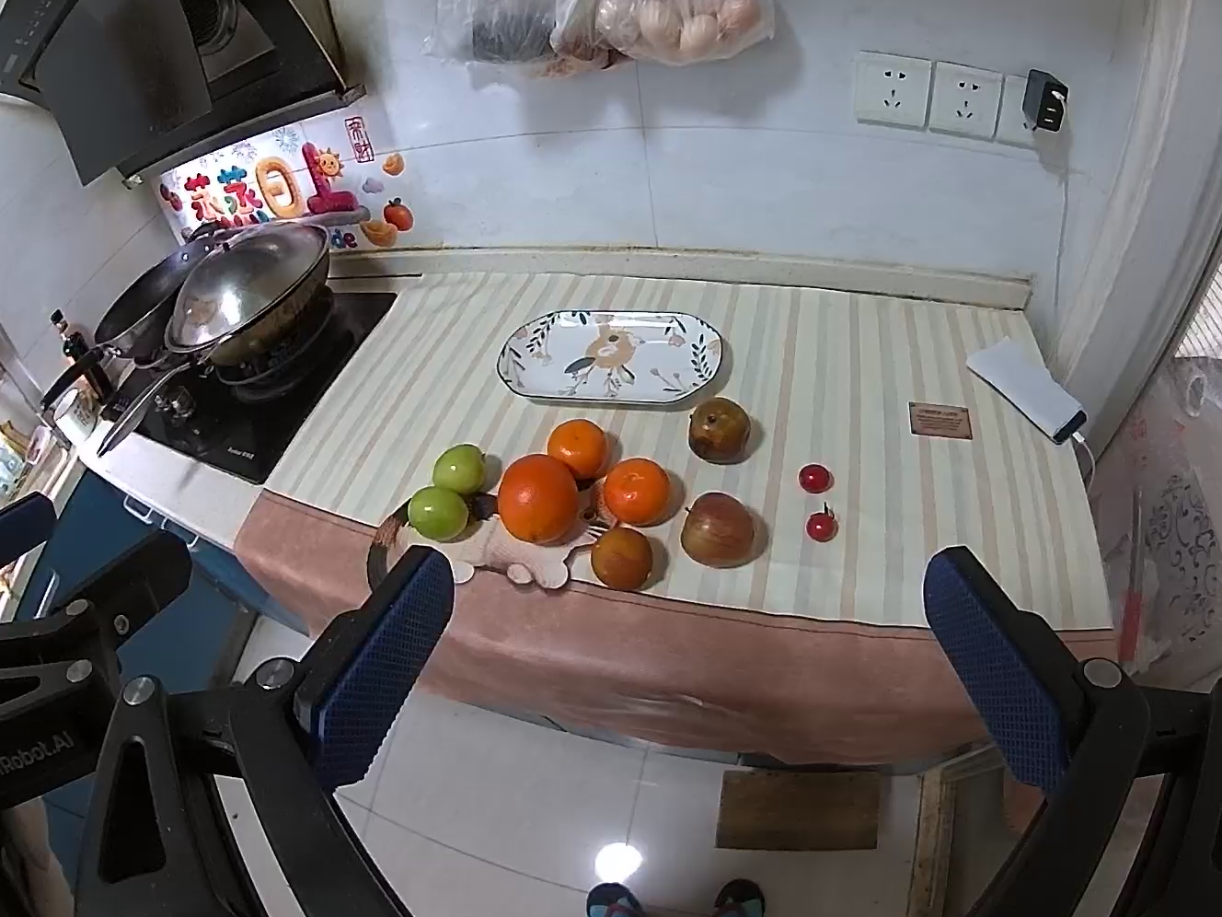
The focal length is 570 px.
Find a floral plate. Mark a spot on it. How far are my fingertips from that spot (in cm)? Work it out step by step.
Where the fingertips would meet: at (691, 544), depth ≈ 12.9 cm
Floral plate: at (628, 358), depth ≈ 69.8 cm
Ahead = object depth − fingertip depth = 69.8 − 12.9 = 56.9 cm
Right of the fingertips ≈ -7.4 cm
Down from the fingertips ≈ -7.2 cm
Distance = √(ahead² + right² + down²) = √(56.9² + (-7.4)² + (-7.2)²) = 57.8 cm
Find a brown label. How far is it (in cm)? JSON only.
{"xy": [929, 421], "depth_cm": 60.6}
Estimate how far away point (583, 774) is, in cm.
98.3
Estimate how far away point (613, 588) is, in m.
0.487
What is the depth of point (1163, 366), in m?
0.533
